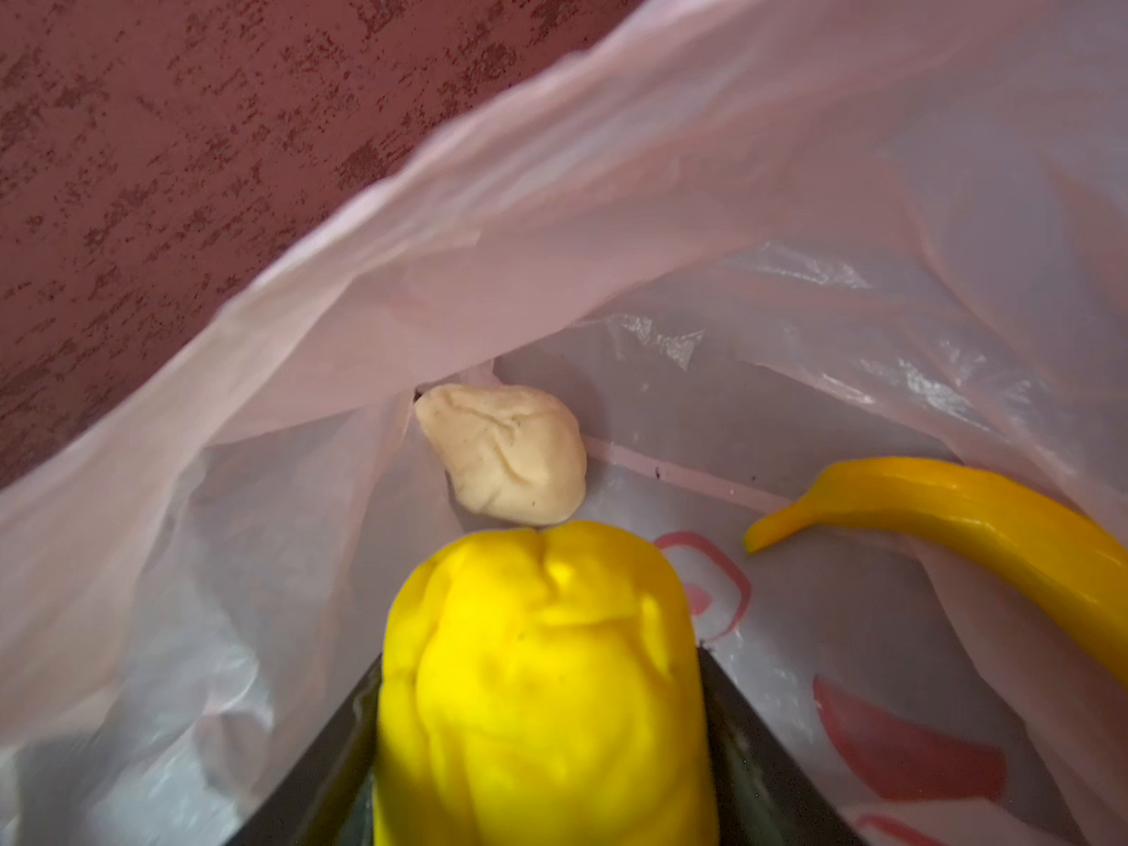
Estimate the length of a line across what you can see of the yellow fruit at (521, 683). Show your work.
True size: about 5.3 cm
Edges: (382, 683), (699, 683)
Size in pixels = 699 - 382 = 317 px
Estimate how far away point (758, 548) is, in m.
0.22
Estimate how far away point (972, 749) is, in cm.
17.5
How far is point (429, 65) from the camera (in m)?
0.38
